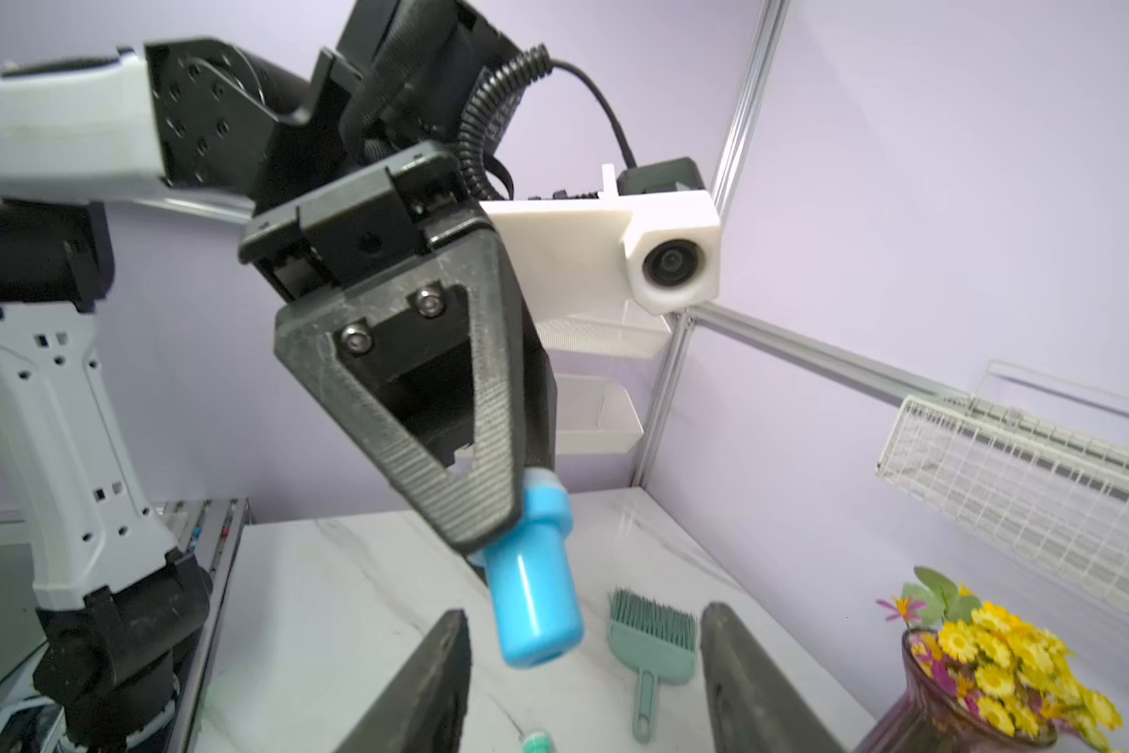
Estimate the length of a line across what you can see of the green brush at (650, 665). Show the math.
True size ~ 17.8 cm
Endpoints: (648, 742), (653, 600)
Size in the image = sqrt((653 - 648)**2 + (742 - 600)**2) = 142 px
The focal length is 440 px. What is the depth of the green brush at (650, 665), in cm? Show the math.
Depth = focal length * true size / size in the image = 440 * 17.8 / 142 = 55.2 cm
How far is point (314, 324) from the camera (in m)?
0.118
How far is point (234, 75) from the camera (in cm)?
19.0
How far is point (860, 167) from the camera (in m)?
0.632
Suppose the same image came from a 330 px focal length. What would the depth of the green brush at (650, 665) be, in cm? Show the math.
Depth = focal length * true size / size in the image = 330 * 17.8 / 142 = 41.4 cm
